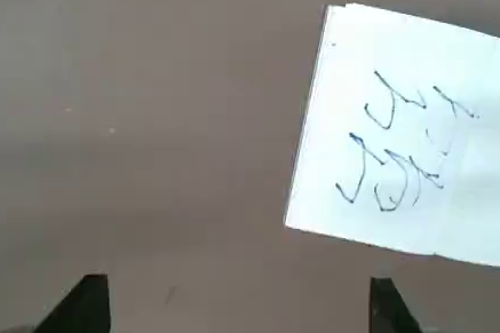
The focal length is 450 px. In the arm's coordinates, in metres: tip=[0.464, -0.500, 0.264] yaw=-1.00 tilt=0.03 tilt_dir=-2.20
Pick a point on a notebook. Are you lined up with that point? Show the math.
Notebook: at (454, 141)
Spot straight below the gripper: (258, 149)
Offset right in the image ~ 0.180 m
Offset up in the image ~ 0.009 m
Image right, in the arm's axes = (cos(yaw), sin(yaw)) = (cos(-1.00), sin(-1.00)) = (0.540, -0.841)
Image up, in the arm's axes = (-sin(yaw), cos(yaw)) = (0.841, 0.540)
Move = offset right * image right + offset up * image up = 0.180 * (0.540, -0.841) + 0.009 * (0.841, 0.540) = (0.105, -0.147) m
New position = tip + move = (0.464, -0.500) + (0.105, -0.147) = (0.569, -0.647) m
Length of the move = sqrt(0.105**2 + (-0.147)**2) = 0.181 m
Lined up (within 0.02 m)? 0.181 >= 0.02, so no
